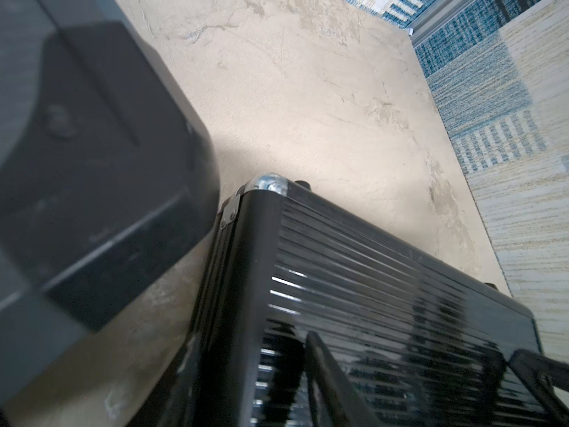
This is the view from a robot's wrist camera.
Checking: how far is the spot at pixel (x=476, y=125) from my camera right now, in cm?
48.0
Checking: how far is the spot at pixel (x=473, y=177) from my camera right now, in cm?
49.1
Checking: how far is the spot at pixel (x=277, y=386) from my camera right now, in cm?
8.2
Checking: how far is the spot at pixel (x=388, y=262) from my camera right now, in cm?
14.1
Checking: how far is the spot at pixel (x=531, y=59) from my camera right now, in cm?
42.0
